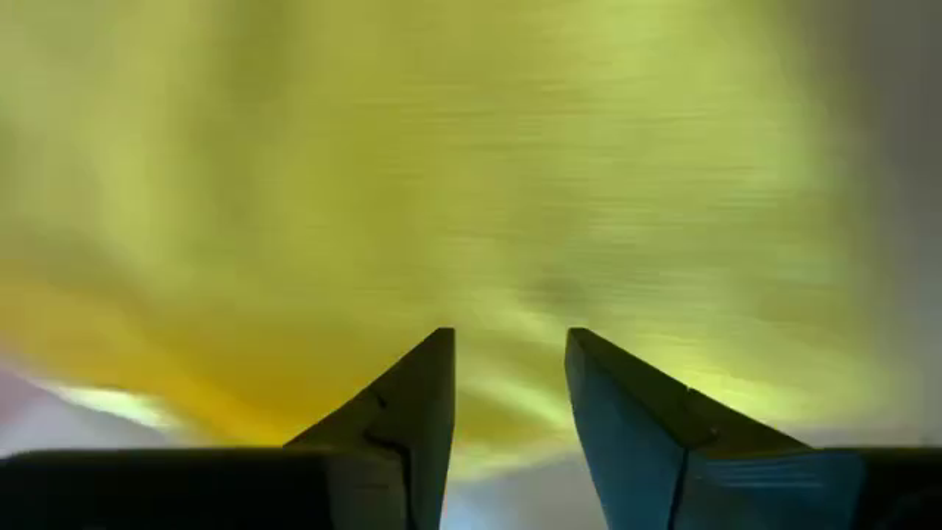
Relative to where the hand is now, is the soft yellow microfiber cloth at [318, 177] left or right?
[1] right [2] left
[2]
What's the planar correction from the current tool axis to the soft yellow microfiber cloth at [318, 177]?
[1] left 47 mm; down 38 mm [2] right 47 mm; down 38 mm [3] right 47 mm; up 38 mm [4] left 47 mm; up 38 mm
[4]
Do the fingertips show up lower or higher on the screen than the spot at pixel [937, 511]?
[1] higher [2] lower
[1]
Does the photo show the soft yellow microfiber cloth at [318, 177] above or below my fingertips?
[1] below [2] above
[2]
